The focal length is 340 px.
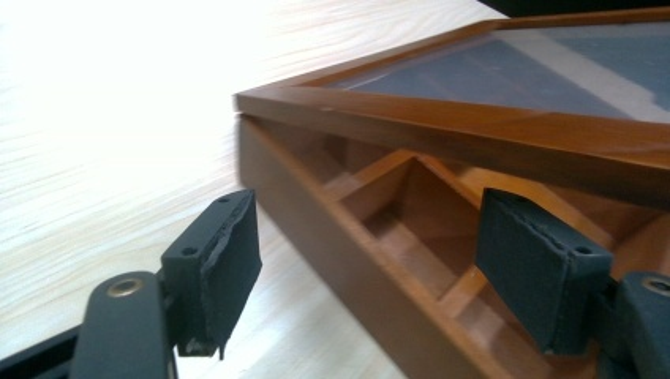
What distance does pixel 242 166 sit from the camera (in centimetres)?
19.3

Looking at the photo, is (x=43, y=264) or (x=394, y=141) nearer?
(x=394, y=141)

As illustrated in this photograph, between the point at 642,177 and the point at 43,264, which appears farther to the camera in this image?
the point at 43,264

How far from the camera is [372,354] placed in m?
0.161

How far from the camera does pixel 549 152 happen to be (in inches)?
2.45

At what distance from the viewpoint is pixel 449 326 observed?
0.121m

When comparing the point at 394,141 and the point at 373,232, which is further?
the point at 373,232

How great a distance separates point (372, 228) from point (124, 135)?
6.51 inches

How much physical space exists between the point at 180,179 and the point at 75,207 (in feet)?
0.175

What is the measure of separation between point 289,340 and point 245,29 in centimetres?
29.1

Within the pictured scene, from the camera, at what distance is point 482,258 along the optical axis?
0.096m

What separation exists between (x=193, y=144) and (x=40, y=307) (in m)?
0.115

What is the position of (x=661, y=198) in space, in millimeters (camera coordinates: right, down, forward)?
(51, 1, 53)

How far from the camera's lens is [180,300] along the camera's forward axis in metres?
0.064

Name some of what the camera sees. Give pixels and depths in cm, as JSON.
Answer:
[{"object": "lid", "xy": [476, 119], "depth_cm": 7.9}, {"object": "box wall", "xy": [316, 237], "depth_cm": 16.1}]

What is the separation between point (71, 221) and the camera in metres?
0.172

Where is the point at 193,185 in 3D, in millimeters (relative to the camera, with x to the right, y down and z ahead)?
(-83, -3, 201)

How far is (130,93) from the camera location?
240 millimetres
